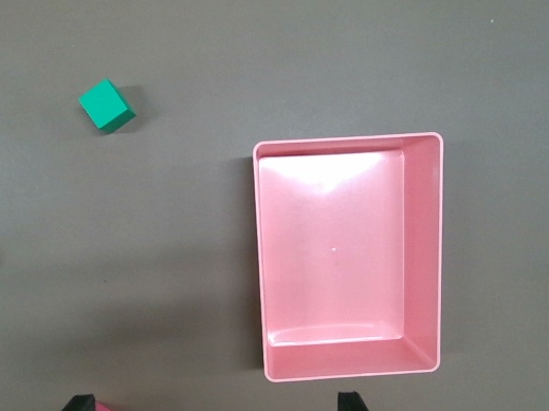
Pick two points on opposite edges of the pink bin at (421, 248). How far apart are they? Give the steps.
True size ≈ 25.6 cm
Edges: (259, 262), (440, 253)
Size in the image = sqrt((440 - 259)^2 + (262 - 253)^2) = 181 px
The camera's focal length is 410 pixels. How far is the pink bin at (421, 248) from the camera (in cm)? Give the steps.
Depth = focal length * true size / size in the image = 410 * 25.6 / 181 = 58.0 cm
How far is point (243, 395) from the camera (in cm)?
66.8
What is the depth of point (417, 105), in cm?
59.6
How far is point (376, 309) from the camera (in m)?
0.646
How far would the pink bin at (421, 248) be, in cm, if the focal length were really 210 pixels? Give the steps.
Depth = focal length * true size / size in the image = 210 * 25.6 / 181 = 29.7 cm
